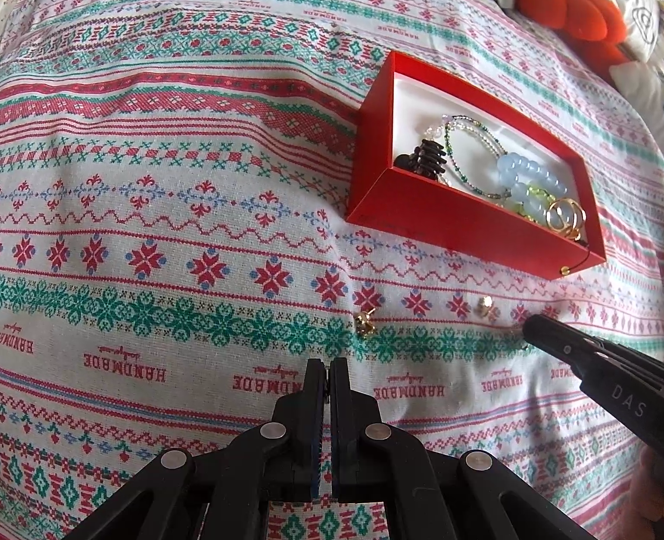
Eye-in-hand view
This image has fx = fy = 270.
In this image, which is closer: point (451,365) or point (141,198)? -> point (141,198)
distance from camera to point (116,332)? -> about 11.3 cm
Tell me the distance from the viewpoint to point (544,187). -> about 18.4 cm
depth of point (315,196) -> about 16.2 cm
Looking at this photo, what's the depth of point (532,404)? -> about 17.1 cm
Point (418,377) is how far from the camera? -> about 15.6 cm
